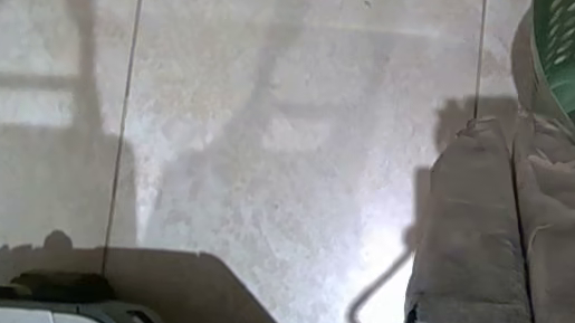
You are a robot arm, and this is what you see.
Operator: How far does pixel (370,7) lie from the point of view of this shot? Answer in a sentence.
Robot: I'd say 71.5 centimeters.
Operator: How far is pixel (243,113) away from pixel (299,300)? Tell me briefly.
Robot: Around 18.8 centimeters, point to point.
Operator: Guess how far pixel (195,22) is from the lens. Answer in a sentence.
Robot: That's 74.8 centimeters.
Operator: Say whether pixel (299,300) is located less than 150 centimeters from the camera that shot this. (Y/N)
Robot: Y.
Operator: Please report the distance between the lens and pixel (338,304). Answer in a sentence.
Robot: I'd estimate 68.4 centimeters.
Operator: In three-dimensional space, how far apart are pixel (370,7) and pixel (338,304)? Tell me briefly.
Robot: Approximately 29.1 centimeters.
